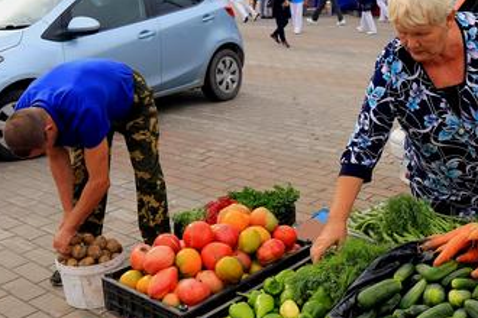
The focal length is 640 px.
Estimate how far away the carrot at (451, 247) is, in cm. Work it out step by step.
Edges: (433, 265), (474, 226)
Physical span ~ 19.6 cm
Span in pixels = sqrt((474 - 433)**2 + (265 - 226)**2) = 57 px
Distance = focal length * physical span / span in pixels = 640 * 19.6 / 57 = 220.1 cm
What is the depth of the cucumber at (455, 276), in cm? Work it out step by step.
Edges: (441, 284), (471, 270)
Physical span ~ 11.0 cm
Span in pixels = sqrt((471 - 441)**2 + (284 - 270)**2) = 33 px
Distance = focal length * physical span / span in pixels = 640 * 11.0 / 33 = 213.3 cm
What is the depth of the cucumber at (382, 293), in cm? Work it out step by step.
Edges: (356, 302), (401, 284)
Physical span ~ 15.6 cm
Span in pixels = sqrt((401 - 356)**2 + (302 - 284)**2) = 48 px
Distance = focal length * physical span / span in pixels = 640 * 15.6 / 48 = 208.0 cm
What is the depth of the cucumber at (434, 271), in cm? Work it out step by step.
Edges: (416, 270), (458, 266)
Physical span ~ 14.1 cm
Span in pixels = sqrt((458 - 416)**2 + (270 - 266)**2) = 42 px
Distance = focal length * physical span / span in pixels = 640 * 14.1 / 42 = 214.9 cm
